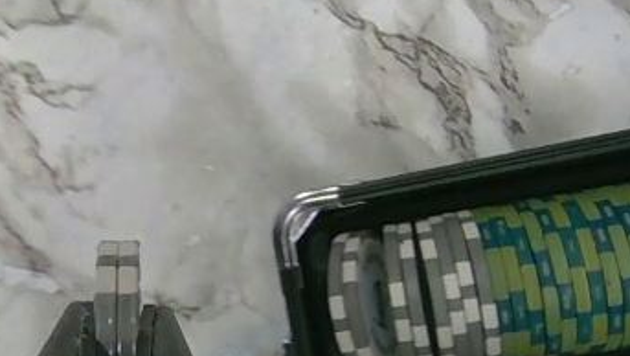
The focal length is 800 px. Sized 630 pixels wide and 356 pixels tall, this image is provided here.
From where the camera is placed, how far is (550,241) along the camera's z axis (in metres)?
0.196

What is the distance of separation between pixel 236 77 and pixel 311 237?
66mm

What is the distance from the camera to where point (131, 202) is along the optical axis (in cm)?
24.9

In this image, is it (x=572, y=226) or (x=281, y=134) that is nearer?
(x=572, y=226)

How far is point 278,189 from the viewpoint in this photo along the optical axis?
246 mm

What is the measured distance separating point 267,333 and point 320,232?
0.051 m

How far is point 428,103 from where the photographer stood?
0.803ft

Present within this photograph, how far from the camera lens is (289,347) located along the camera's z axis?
23.0cm

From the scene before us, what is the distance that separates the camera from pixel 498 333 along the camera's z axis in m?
0.196

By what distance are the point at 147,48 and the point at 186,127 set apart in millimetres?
29

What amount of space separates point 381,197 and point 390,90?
4.7 centimetres

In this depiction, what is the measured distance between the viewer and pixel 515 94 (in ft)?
0.799

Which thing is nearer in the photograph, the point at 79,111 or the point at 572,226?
the point at 572,226

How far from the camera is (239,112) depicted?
24.8 centimetres

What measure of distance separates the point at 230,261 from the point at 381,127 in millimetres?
60

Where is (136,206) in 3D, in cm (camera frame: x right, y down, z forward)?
(-5.7, 0.9, 24.8)

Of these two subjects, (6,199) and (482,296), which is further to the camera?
(6,199)

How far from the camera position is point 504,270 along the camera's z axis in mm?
195

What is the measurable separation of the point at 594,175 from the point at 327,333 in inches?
2.96

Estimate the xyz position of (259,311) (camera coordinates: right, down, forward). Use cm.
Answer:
(-1.7, 4.1, 24.4)

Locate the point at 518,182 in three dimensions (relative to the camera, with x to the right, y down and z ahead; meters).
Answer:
(0.049, 0.001, 0.210)
